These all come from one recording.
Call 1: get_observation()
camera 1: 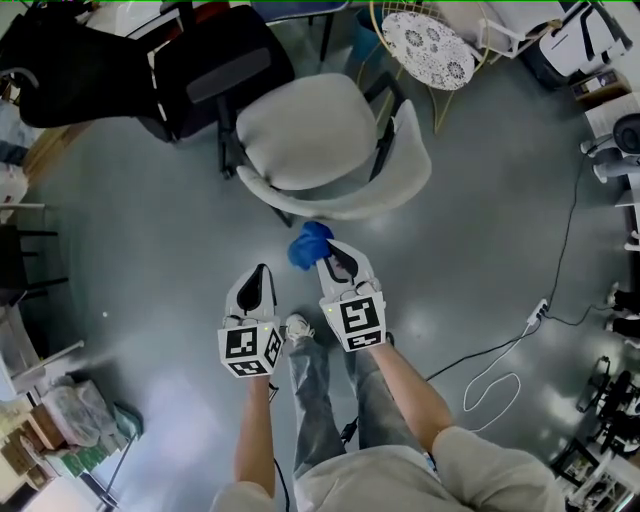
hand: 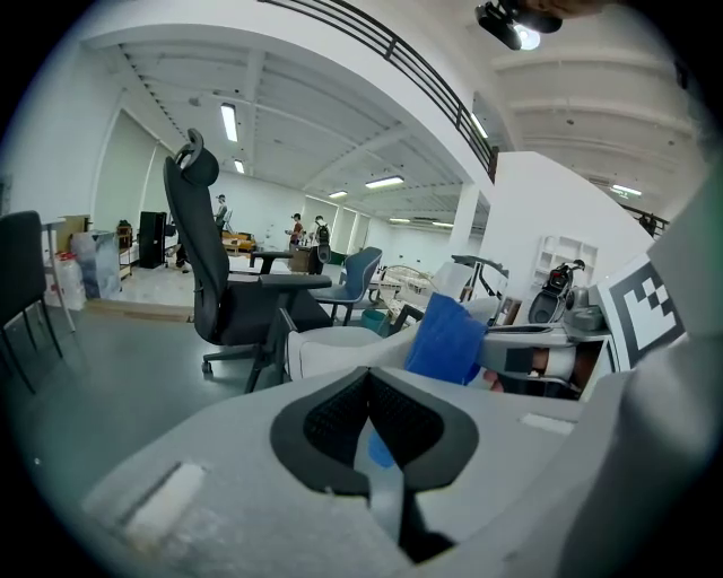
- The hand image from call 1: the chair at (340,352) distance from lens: 0.25m
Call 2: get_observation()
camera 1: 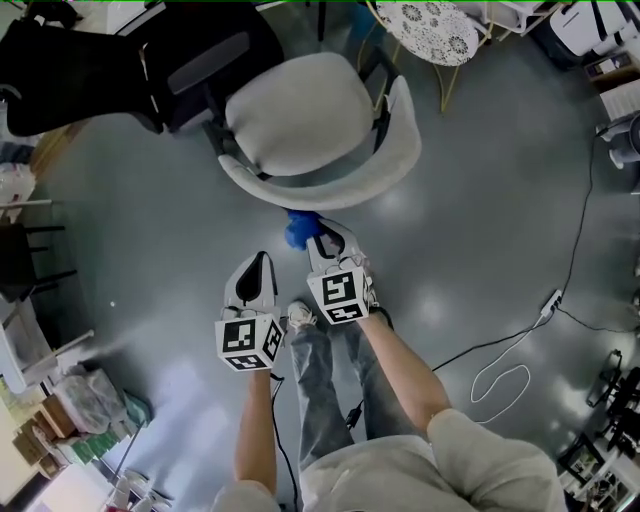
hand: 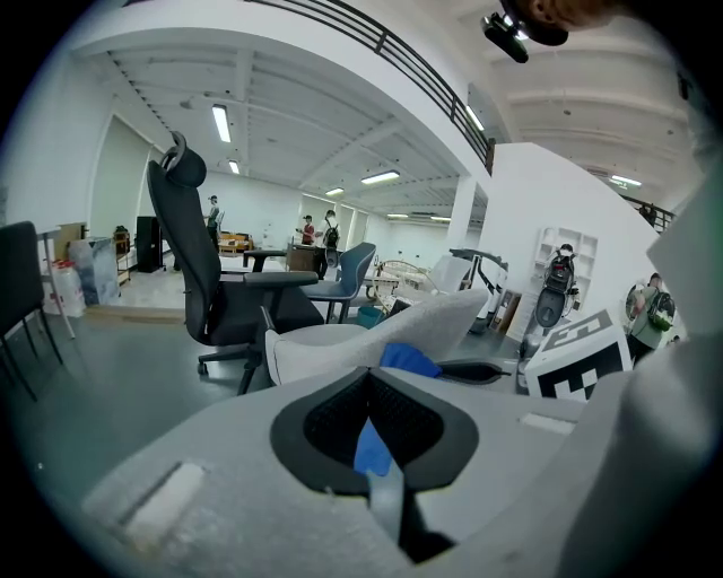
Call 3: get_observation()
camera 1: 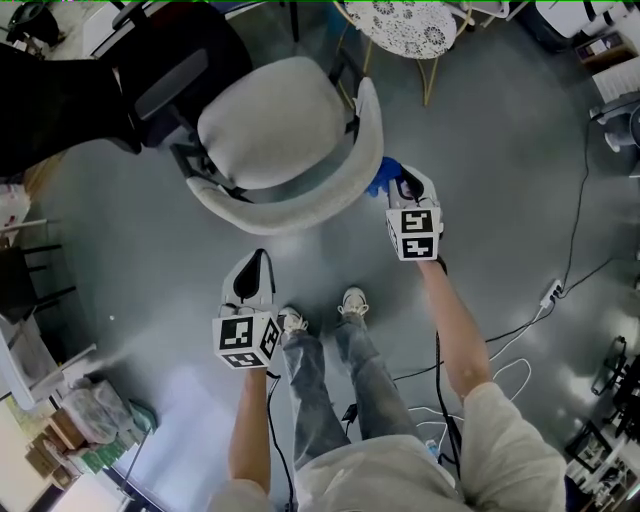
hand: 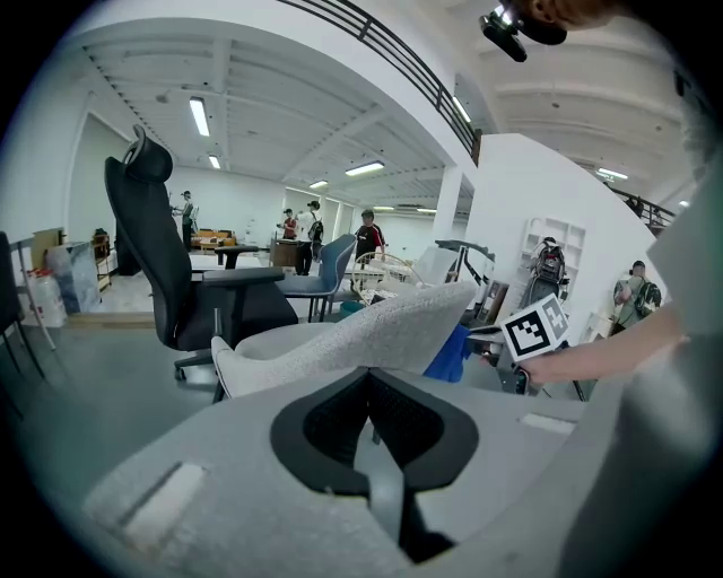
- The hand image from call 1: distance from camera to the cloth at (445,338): 0.15m
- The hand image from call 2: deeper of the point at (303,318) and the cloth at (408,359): The point at (303,318)
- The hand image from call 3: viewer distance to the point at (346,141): 2.58m
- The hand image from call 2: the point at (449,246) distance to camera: 2.54m
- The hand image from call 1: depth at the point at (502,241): 2.67m
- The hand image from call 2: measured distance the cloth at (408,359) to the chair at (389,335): 0.03m
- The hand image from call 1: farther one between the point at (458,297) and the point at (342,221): The point at (342,221)
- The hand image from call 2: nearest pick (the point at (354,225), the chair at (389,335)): The chair at (389,335)
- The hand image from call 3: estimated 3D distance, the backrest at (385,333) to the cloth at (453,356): 0.26m
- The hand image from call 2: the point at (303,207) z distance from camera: 4.88m
